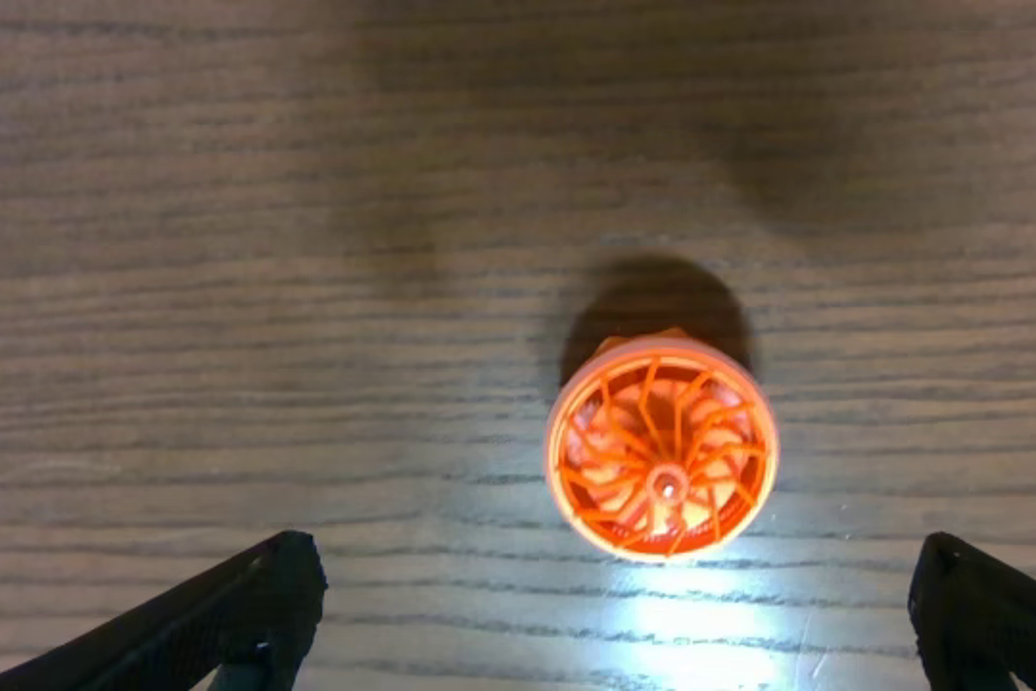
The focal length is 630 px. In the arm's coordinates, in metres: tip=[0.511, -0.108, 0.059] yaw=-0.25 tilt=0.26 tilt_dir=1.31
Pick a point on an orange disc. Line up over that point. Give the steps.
Orange disc: at (662, 440)
Where the gripper would land: (601, 462)
Offset right in the picture ≈ 0.013 m
Offset up in the picture ≈ 0.005 m
Picture right, in the arm's axes = (cos(yaw), sin(yaw)) = (cos(-0.25), sin(-0.25)) = (0.969, -0.247)
Picture up, in the arm's axes = (-sin(yaw), cos(yaw)) = (0.247, 0.969)
Move = offset right × picture right + offset up × picture up = 0.013 × (0.969, -0.247) + 0.005 × (0.247, 0.969) = (0.014, 0.002) m
Target = tip + move = (0.511, -0.108) + (0.014, 0.002) = (0.525, -0.106) m
Length of the move = √(0.014² + 0.002²) = 0.014 m
Lined up before the move (within 0.02 m)? 0.014 < 0.02, so yes
